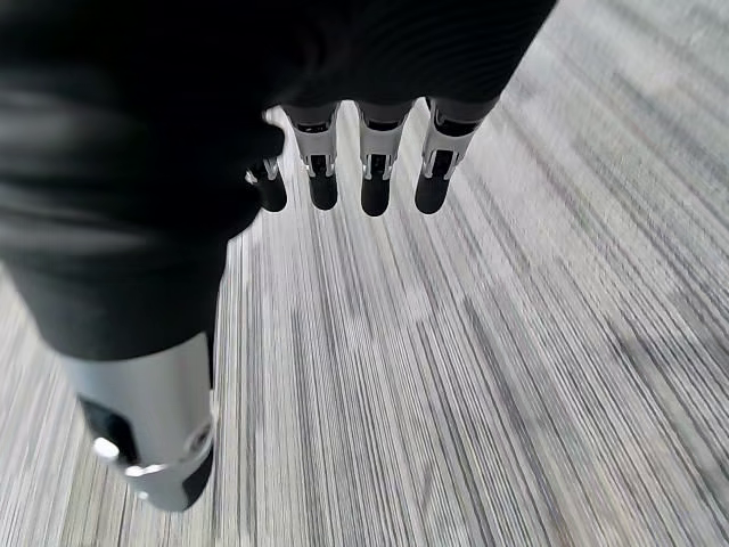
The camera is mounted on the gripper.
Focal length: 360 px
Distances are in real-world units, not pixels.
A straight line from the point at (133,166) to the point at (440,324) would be 16.5 inches long.
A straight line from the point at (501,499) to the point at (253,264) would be 21.5 inches long.
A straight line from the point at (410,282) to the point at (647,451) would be 11.3 inches long.
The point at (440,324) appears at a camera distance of 17.1 inches.
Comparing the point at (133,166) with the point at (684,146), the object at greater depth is the point at (684,146).
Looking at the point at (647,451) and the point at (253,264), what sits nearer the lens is the point at (647,451).
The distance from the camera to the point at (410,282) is 19.1 inches.
